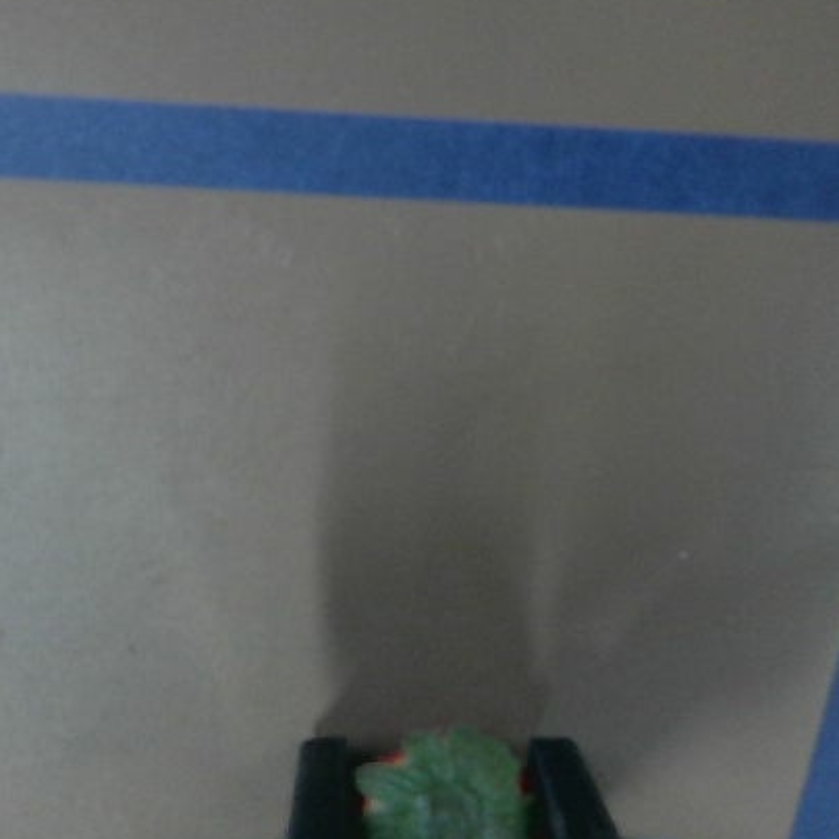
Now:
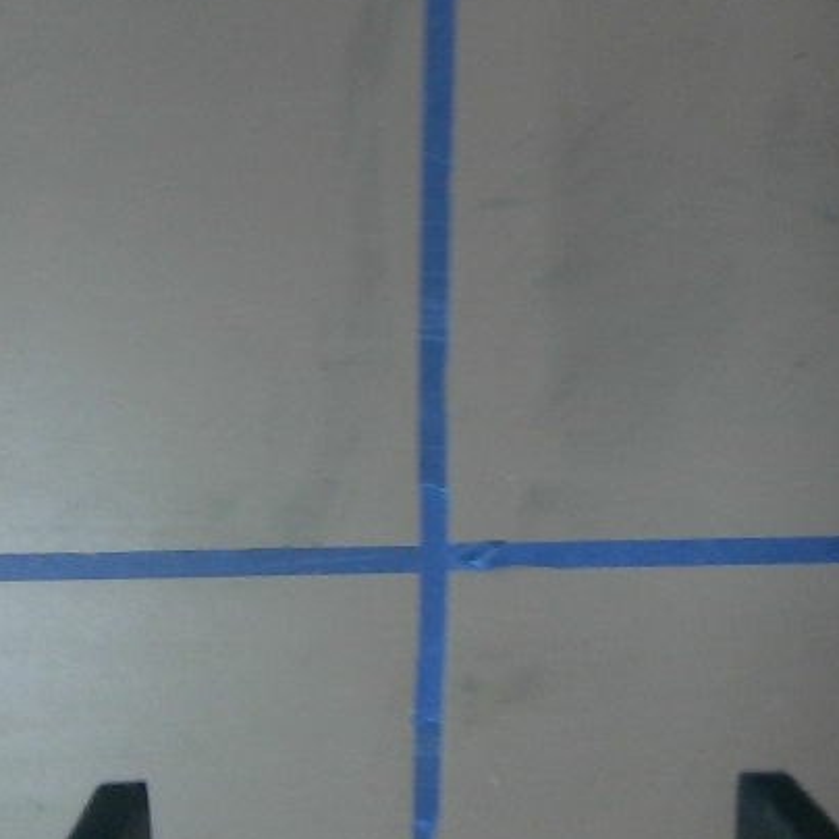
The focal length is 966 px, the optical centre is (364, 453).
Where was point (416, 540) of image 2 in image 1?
out of view
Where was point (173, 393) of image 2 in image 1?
out of view
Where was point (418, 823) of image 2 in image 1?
out of view
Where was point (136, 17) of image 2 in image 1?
out of view
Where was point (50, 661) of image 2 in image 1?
out of view
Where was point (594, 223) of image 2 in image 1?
out of view
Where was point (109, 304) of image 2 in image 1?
out of view
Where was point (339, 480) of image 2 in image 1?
out of view
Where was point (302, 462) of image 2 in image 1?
out of view
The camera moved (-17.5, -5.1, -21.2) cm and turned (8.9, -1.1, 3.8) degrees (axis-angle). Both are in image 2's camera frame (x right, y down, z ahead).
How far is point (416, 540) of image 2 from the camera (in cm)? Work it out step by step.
Match in image 1: out of view, so can't triangulate
Depth by eye ≈ 33.3 cm
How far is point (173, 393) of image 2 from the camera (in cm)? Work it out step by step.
Match in image 1: out of view, so can't triangulate
Depth by eye ≈ 32.0 cm
